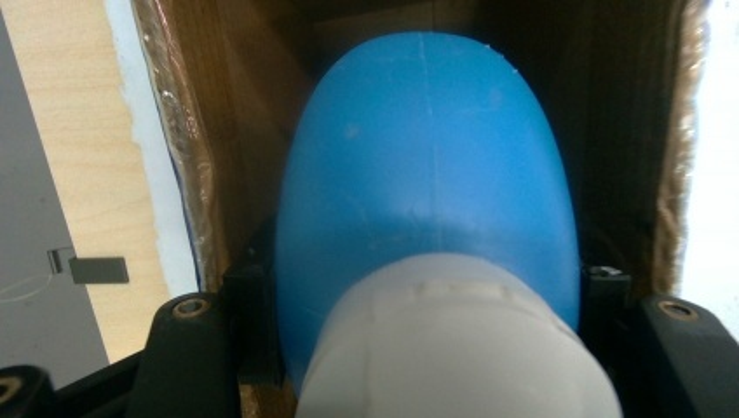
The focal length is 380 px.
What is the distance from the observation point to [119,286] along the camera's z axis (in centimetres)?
29.2

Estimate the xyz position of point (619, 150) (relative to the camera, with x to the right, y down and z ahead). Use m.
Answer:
(0.056, -0.013, 0.084)

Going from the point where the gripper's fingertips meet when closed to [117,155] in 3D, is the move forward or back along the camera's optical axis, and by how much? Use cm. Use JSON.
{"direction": "forward", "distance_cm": 14.9}

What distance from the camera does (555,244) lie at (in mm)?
73

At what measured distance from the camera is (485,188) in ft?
0.229

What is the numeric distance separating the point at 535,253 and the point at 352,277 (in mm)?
35

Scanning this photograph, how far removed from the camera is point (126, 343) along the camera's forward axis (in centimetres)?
30.6

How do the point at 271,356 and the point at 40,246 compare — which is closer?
the point at 271,356

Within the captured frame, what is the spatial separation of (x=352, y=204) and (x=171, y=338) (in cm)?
3.8

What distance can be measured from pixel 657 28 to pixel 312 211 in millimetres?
73

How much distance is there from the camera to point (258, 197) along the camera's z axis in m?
0.090

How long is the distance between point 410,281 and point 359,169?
23 millimetres

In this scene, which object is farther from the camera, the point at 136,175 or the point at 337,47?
the point at 136,175

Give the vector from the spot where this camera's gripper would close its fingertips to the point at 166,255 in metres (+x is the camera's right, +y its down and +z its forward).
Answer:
(-0.156, 0.025, 0.158)

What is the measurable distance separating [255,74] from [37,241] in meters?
1.237

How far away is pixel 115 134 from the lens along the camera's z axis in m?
0.258

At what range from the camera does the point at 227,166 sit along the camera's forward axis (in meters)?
0.091

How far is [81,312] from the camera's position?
3.437ft

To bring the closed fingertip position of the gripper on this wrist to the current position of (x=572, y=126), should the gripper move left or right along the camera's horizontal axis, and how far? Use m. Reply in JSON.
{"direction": "right", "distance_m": 0.041}

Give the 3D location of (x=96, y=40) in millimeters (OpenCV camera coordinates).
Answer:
(-178, -110, 244)

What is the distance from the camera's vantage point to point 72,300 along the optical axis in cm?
103.9

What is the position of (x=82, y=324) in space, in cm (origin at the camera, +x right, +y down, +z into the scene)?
(-81.0, 32.6, 105.8)

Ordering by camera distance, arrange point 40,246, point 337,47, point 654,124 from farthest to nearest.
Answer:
point 40,246 > point 337,47 > point 654,124

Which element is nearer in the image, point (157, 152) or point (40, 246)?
point (157, 152)

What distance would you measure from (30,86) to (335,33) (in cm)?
21.8

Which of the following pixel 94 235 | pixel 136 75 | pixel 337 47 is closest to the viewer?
pixel 337 47

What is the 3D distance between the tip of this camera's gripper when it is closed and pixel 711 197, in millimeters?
228
